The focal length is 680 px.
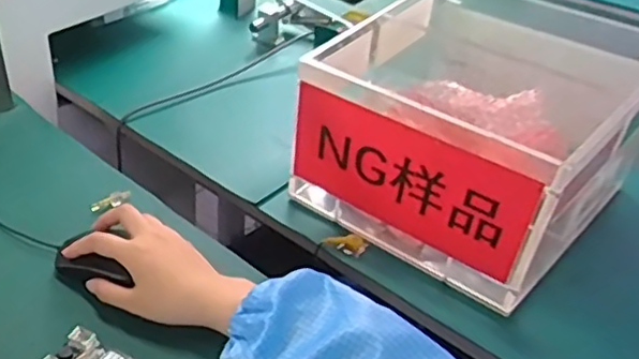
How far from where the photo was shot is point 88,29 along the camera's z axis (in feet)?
3.413

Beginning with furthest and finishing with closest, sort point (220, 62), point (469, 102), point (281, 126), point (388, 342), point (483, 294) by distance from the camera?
point (220, 62), point (281, 126), point (469, 102), point (483, 294), point (388, 342)

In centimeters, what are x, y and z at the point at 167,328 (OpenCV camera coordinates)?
(-12.4, 12.2, 54.3)

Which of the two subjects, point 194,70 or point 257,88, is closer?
point 257,88

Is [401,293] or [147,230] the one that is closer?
[147,230]

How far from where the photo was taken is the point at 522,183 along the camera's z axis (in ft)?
1.876

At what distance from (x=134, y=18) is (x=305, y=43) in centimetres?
27.2

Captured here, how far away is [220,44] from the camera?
1032 millimetres

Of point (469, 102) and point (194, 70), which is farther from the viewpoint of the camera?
point (194, 70)

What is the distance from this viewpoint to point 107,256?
555 mm

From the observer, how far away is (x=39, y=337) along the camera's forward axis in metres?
0.541

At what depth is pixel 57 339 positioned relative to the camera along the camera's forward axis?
21.10 inches

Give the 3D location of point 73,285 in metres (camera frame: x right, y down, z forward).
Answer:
(-0.219, 0.094, 0.577)

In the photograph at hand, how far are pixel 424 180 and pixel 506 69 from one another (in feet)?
0.755

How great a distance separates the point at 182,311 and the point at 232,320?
47mm

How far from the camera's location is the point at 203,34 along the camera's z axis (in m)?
1.042

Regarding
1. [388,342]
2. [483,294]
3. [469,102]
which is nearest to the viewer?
[388,342]

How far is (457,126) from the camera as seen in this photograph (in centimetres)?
58.4

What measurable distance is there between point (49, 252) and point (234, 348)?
0.228m

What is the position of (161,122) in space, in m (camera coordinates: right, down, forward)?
(-0.203, -0.073, 0.863)

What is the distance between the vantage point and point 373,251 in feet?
2.293

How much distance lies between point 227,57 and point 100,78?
0.660 feet

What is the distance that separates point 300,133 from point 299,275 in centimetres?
20.4
